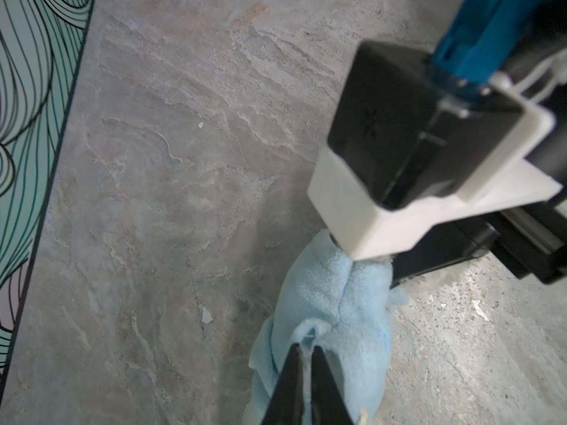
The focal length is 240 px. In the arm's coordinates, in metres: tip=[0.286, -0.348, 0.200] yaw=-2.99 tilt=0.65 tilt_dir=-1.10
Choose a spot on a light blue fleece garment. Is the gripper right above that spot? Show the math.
Light blue fleece garment: pixel (336, 298)
Spot straight below the gripper: (313, 337)
Offset right in the image: about 0.010 m
Offset up in the image: about 0.015 m
Image right, in the arm's axes = (cos(yaw), sin(yaw)) = (cos(-2.99), sin(-2.99)) = (-0.989, -0.151)
Image up, in the arm's axes = (-sin(yaw), cos(yaw)) = (0.151, -0.989)
Move = offset right * image right + offset up * image up = 0.010 * (-0.989, -0.151) + 0.015 * (0.151, -0.989) = (-0.008, -0.016) m
Goal = tip + move = (0.286, -0.348) + (-0.008, -0.016) = (0.278, -0.364) m
Distance to move = sqrt((-0.008)^2 + (-0.016)^2) = 0.018 m
Lined up (within 0.02 m)? 0.018 < 0.02, so yes
